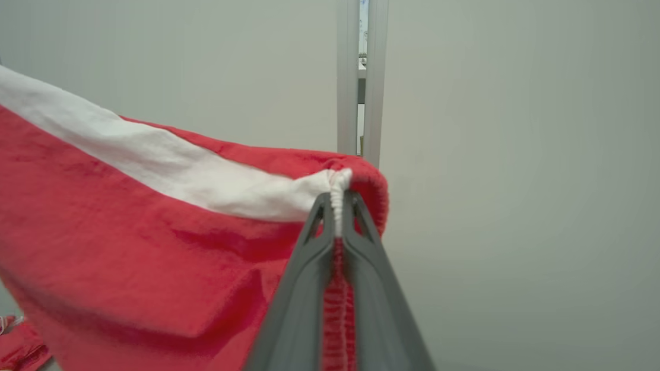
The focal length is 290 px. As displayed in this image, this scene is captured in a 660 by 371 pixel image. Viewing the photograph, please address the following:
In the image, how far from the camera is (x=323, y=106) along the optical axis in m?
0.548

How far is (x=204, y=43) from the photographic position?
1.874 feet

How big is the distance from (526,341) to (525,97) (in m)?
0.474

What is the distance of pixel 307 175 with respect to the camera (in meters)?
0.125

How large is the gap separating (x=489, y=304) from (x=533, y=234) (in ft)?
0.542

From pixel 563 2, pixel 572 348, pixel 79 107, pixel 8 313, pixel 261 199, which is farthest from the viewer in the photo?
pixel 572 348

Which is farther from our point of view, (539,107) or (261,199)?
(539,107)

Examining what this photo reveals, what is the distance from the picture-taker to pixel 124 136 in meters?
0.154

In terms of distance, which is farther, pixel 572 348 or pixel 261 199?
pixel 572 348

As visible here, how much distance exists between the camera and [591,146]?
45.3 centimetres

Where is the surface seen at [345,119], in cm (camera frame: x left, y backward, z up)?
(-3.0, -54.5, 12.3)

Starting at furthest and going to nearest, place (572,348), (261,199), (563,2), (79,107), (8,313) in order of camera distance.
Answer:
(572,348) > (8,313) > (563,2) > (79,107) > (261,199)

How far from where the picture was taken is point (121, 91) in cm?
65.6

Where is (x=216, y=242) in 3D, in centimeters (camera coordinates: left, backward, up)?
(5.6, -14.5, -2.8)

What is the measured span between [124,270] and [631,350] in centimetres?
82.0

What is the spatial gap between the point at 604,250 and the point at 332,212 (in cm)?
62.4

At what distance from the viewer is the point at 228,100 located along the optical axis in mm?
594

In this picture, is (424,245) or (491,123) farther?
(424,245)

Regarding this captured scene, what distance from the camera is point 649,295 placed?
19.44 inches

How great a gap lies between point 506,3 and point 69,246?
57.7 centimetres

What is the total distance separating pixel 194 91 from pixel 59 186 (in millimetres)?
517

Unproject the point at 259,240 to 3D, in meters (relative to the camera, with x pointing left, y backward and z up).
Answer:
(0.033, -0.137, -0.026)

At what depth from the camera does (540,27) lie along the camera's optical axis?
42.5 cm
